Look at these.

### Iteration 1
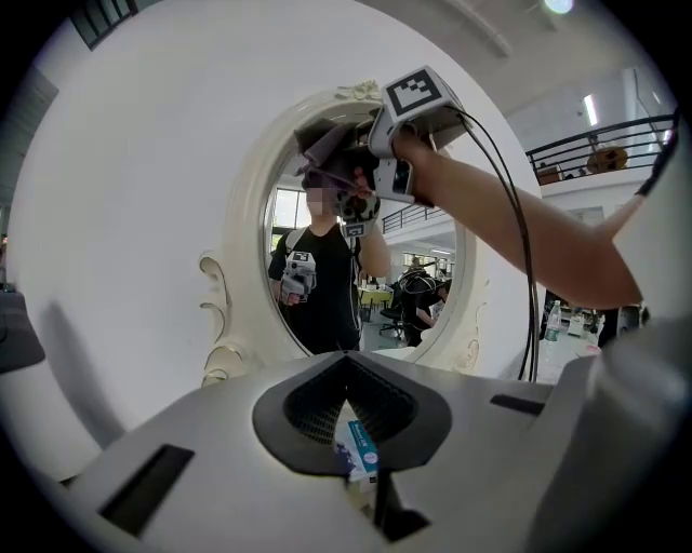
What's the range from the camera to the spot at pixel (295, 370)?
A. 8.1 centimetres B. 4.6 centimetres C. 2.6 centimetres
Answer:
A
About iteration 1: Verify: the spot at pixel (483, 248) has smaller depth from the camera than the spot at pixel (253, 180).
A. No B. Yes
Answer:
A
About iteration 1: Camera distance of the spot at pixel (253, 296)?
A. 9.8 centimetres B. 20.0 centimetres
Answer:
B

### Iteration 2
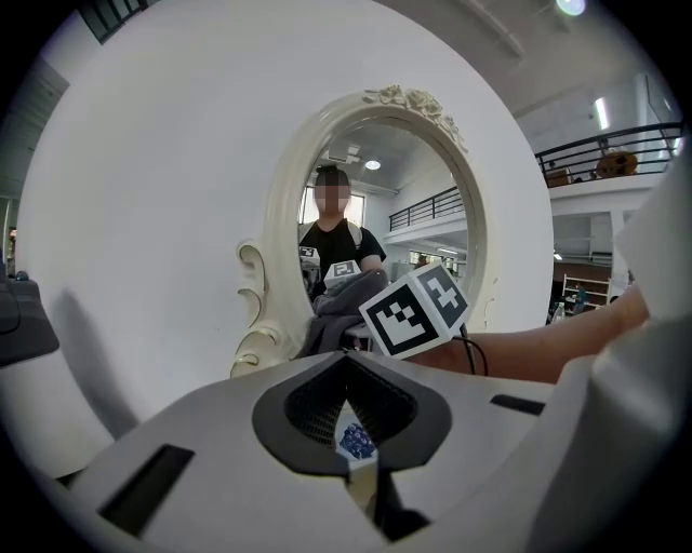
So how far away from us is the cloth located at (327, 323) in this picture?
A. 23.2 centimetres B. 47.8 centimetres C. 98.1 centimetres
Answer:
A
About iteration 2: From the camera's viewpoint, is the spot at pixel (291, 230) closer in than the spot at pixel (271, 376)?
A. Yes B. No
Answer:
B
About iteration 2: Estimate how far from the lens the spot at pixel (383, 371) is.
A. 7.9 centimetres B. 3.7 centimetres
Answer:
A
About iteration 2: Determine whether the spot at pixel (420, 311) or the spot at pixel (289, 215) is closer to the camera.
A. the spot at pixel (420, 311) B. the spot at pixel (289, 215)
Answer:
A
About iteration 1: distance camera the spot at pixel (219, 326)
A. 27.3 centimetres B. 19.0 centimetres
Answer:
B
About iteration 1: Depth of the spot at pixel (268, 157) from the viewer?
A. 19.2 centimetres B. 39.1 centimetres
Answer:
A
